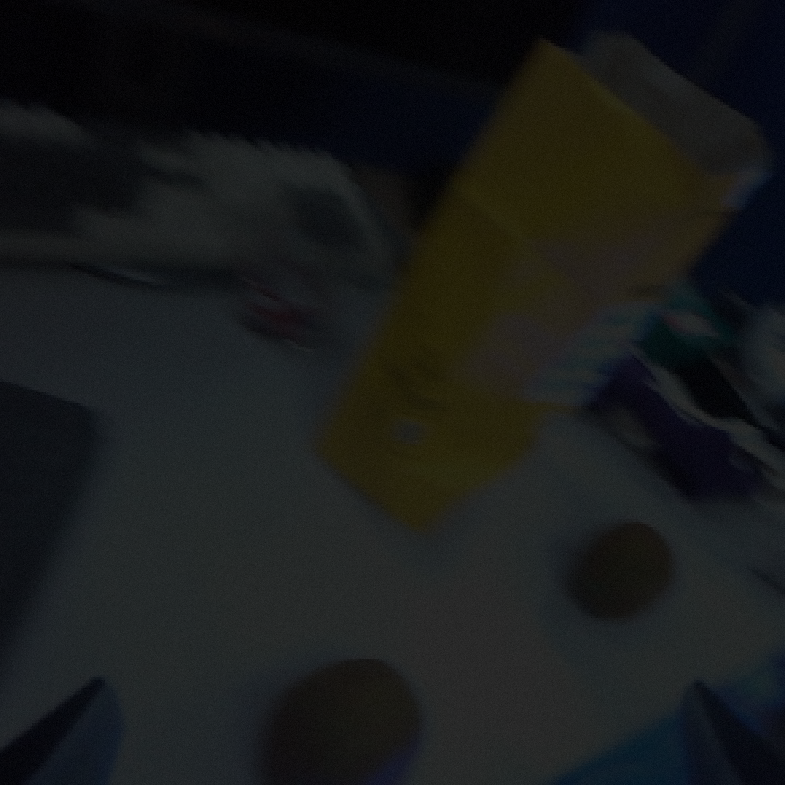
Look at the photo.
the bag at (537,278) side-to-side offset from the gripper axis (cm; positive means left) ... -4
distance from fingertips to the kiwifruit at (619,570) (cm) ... 38
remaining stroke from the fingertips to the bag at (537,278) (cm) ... 27
